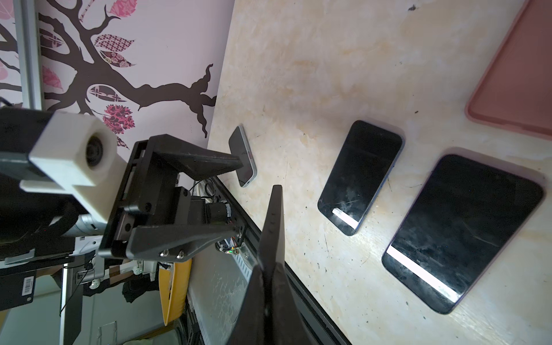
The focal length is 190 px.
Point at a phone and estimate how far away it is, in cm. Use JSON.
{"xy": [372, 146], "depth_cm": 25.5}
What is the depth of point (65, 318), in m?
0.674
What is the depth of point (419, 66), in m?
0.225
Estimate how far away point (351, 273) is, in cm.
27.8
